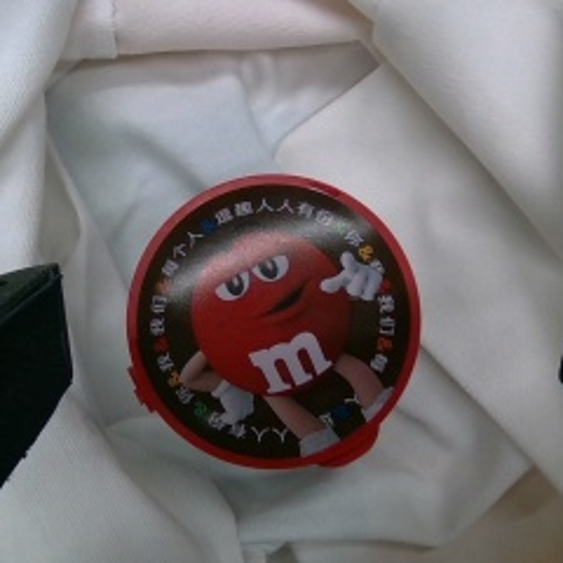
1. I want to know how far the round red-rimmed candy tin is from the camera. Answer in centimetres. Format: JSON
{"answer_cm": 10.8}
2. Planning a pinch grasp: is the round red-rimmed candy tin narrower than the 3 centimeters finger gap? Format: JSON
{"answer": false}
